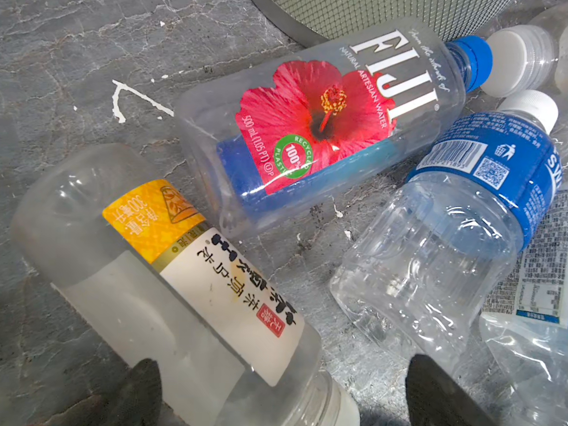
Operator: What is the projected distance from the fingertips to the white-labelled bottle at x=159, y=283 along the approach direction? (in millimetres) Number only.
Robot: 27
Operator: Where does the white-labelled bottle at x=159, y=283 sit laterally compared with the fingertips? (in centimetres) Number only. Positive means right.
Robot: -4.5
